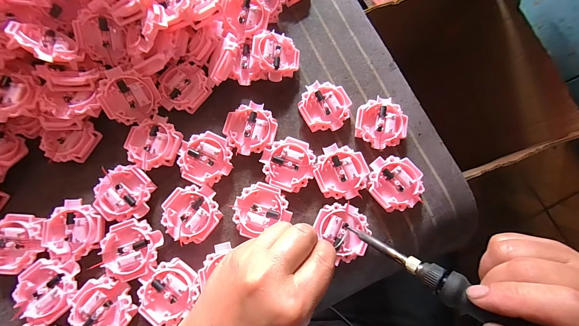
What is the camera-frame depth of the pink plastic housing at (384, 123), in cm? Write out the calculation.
Opposite edges: (378, 96), (378, 149)
Real size across the line of sight ≈ 5.7 cm
Size in pixels = 149 − 96 = 53 px
Focal length ≈ 260 px
Depth = focal length × real size ÷ size in pixels = 260 × 5.7 ÷ 53 = 28.0 cm
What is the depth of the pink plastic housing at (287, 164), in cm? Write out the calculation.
Opposite edges: (258, 160), (316, 160)
Real size across the line of sight ≈ 5.8 cm
Size in pixels = 316 − 258 = 58 px
Depth = focal length × real size ÷ size in pixels = 260 × 5.8 ÷ 58 = 26.0 cm
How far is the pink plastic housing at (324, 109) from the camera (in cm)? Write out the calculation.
Opposite edges: (297, 105), (352, 105)
Real size across the line of sight ≈ 5.8 cm
Size in pixels = 352 − 297 = 55 px
Depth = focal length × real size ÷ size in pixels = 260 × 5.8 ÷ 55 = 27.4 cm
